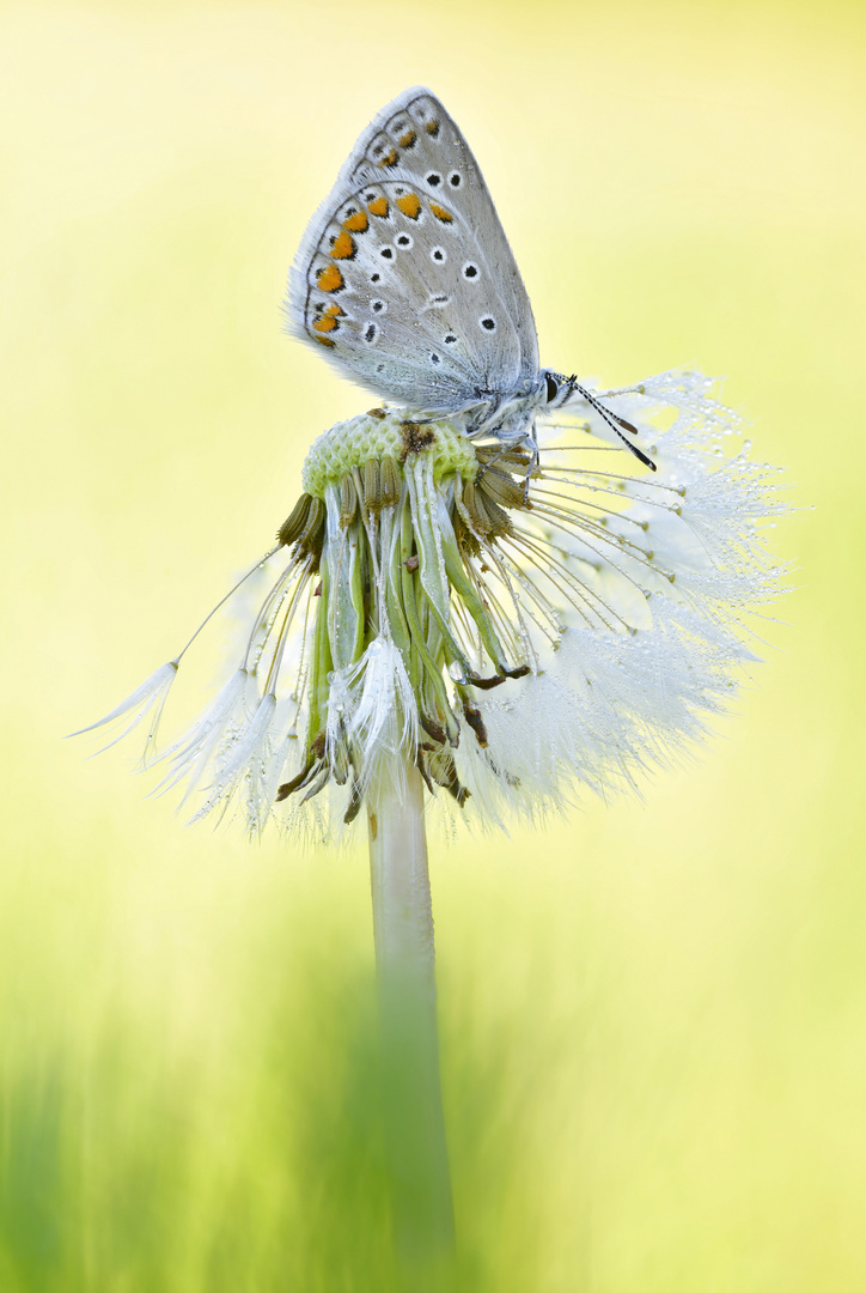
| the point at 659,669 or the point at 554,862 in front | The point at 659,669 |
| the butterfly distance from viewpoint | 76 millimeters |
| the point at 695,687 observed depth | 77 millimeters |
